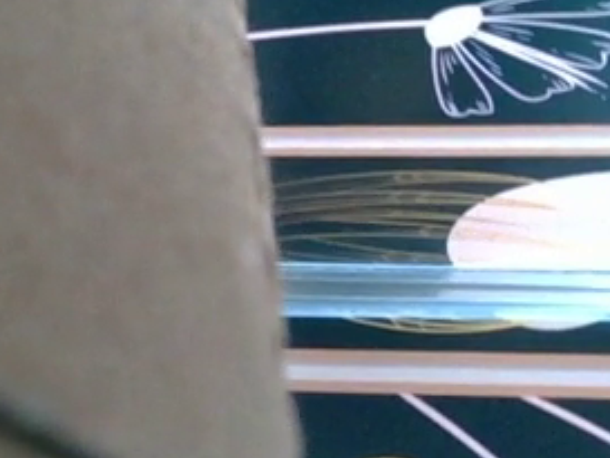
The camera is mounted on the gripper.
Between the spot at (309, 273) and the spot at (311, 1), the nearer to the camera turns out to be the spot at (311, 1).
The front-to-back separation from the spot at (588, 59) back to the spot at (372, 293) is 12.2 inches.
The spot at (564, 320) and the spot at (427, 439) are 7.1 inches apart.
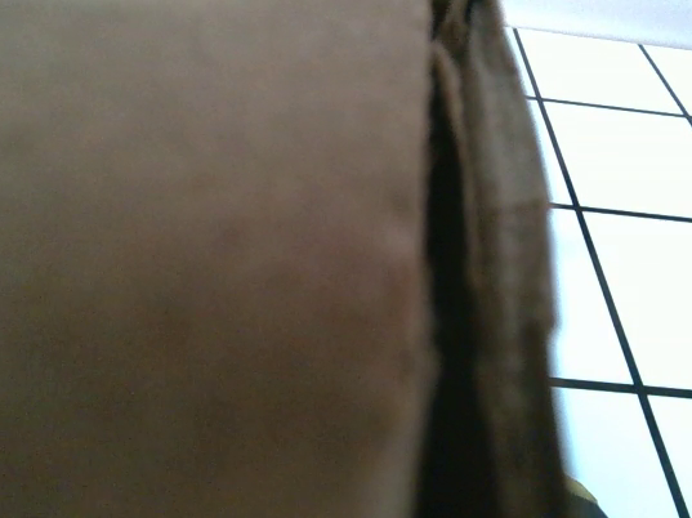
Between the spot at (666, 94) and the spot at (651, 441), the nearer to the camera turns out to be the spot at (651, 441).
The front-to-back separation from the spot at (687, 374) back to the spot at (634, 117) is 4.7 inches.
The spot at (593, 340) and the spot at (593, 83) are 8.5 inches apart.
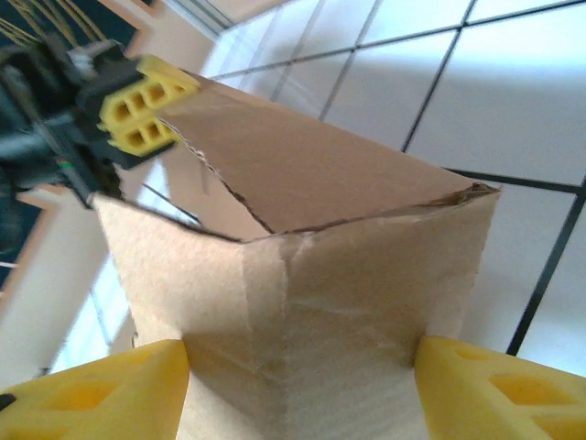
Between the spot at (71, 27) and the spot at (103, 102), the nearer to the camera turns out to be the spot at (103, 102).
The front-to-back separation from the spot at (515, 382) back to the spot at (213, 49) is 22.1 inches.
The spot at (515, 382) and the spot at (189, 229) are 2.8 inches apart.
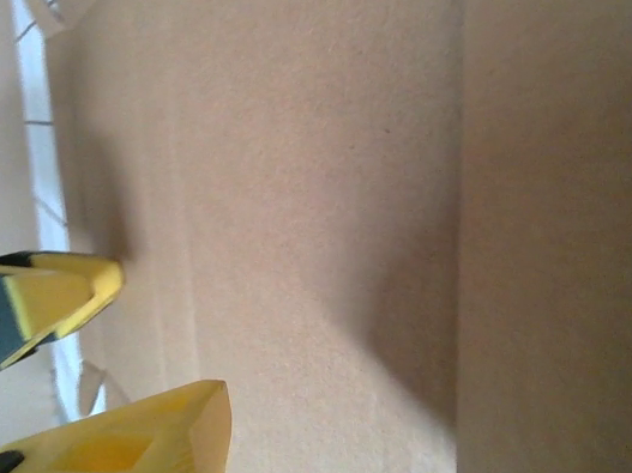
Between the spot at (218, 416) and the spot at (629, 444), the nearer to the camera turns out to be the spot at (629, 444).
The front-to-back separation from the spot at (306, 52) back to the spot at (62, 31) is 9.7 inches.
The spot at (629, 444) and the spot at (301, 314) are 3.8 inches apart.
